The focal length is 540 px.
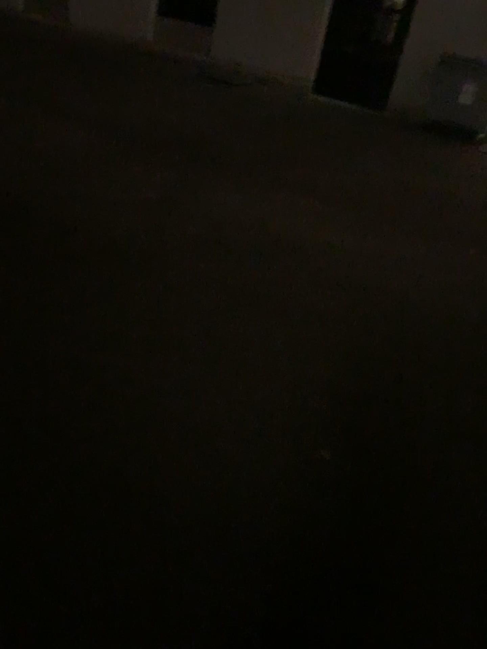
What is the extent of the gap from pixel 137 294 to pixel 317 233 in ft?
6.15

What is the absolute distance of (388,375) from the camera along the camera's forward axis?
270cm

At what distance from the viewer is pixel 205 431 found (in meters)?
2.14

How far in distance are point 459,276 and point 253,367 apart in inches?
86.9

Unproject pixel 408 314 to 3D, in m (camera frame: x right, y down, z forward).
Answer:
(1.02, -0.02, 3.34)

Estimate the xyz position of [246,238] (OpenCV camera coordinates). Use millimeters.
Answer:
(26, -597, 4090)

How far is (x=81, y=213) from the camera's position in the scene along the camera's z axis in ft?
13.2

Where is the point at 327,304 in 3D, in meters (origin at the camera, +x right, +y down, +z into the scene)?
(0.52, -0.08, 3.31)

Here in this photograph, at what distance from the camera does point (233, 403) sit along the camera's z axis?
2326 millimetres

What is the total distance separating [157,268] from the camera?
3.41 metres

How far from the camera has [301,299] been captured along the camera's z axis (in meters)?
3.32

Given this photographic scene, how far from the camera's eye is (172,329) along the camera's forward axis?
2.80 meters

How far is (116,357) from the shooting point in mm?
2506

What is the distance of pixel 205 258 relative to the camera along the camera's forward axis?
12.0 feet
